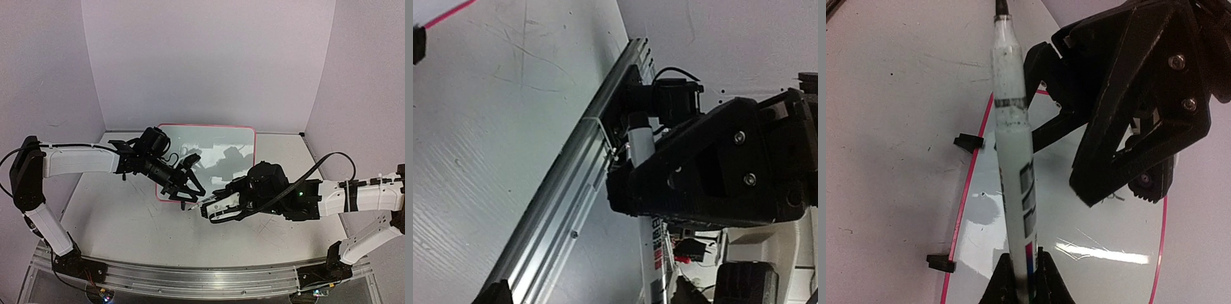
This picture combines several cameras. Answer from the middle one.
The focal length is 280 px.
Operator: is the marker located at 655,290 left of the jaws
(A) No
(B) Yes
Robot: (A)
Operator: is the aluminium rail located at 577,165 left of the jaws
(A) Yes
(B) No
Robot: (A)
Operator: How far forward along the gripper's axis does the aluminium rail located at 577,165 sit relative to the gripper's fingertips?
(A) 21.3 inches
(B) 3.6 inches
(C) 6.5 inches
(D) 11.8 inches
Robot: (D)
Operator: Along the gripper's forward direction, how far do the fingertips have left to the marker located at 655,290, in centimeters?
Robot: 0.9 centimeters
